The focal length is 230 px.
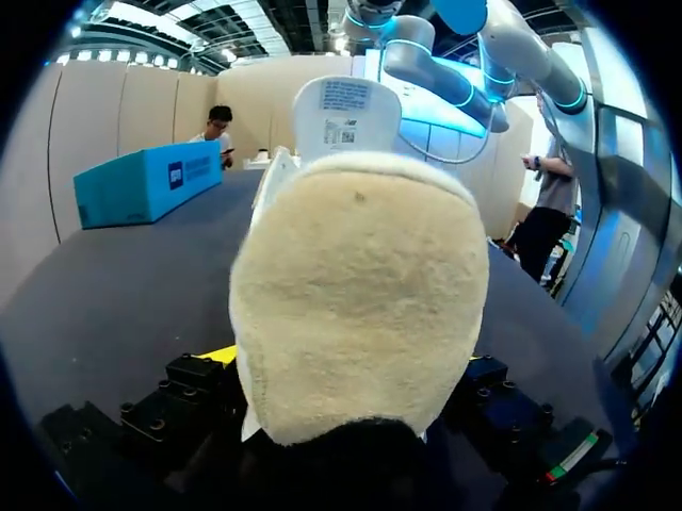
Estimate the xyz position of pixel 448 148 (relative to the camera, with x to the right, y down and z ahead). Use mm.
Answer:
(1032, -1062, 1755)

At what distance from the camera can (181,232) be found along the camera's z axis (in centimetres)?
28.5

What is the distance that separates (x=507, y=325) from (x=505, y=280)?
10.4 centimetres

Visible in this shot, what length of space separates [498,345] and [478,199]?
2472 millimetres

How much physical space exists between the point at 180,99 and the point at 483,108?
2.76m

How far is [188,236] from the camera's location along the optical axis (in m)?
0.27

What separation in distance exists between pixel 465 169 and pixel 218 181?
85.49 inches

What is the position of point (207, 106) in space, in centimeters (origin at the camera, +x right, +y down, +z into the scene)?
(-158.0, -185.4, 189.0)

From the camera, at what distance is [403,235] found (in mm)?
43

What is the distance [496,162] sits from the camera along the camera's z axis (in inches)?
72.70

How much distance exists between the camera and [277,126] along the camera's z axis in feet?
6.43

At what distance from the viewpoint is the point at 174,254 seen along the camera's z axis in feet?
0.75

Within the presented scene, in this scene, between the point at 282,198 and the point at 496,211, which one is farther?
the point at 496,211

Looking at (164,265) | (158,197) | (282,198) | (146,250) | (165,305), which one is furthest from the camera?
(158,197)

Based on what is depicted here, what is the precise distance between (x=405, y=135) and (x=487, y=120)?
60.15 inches

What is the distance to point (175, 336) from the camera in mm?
130

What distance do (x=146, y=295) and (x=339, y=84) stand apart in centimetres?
24.4

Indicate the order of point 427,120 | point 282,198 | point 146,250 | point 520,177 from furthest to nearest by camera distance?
point 520,177 > point 427,120 > point 146,250 > point 282,198

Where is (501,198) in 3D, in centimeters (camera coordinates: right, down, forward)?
(192.5, -74.0, 208.7)

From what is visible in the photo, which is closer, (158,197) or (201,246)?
(201,246)

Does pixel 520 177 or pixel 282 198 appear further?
pixel 520 177

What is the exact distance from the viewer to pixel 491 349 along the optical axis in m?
0.15

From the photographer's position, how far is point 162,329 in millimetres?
133
